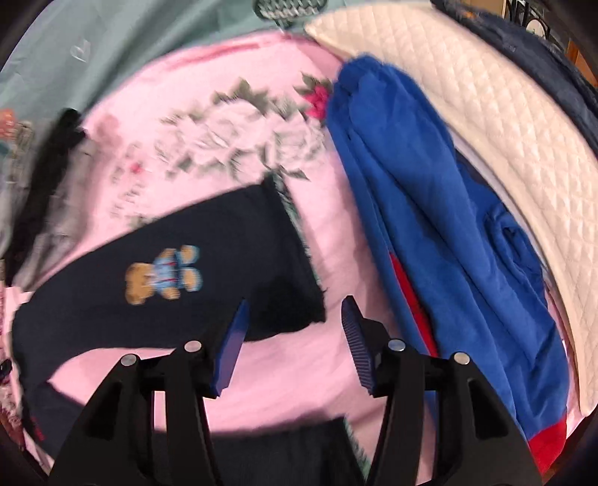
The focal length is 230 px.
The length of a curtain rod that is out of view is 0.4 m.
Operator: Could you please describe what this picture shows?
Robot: Two black gripper fingers are held above a pink floral cloth with dark and blue clothing lying on it, next to a cream quilted item.
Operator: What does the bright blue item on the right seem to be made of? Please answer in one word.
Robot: Fabric
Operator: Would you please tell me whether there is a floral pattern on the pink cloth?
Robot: Yes, there is.
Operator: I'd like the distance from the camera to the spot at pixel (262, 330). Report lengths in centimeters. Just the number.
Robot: 15.3
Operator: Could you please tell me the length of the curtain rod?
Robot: It is 0.4 m.
